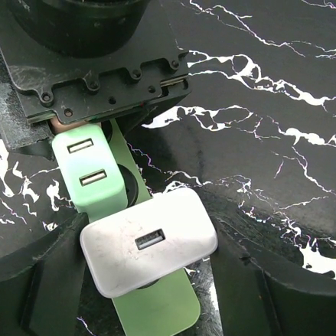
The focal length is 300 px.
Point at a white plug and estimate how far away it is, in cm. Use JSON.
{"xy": [149, 241], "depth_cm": 12.6}
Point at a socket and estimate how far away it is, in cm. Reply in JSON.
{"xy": [161, 321], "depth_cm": 19.3}
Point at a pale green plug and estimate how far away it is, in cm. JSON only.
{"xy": [88, 172], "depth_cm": 14.1}
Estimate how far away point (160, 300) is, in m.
0.197
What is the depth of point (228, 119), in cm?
23.2
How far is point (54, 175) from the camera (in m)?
0.226
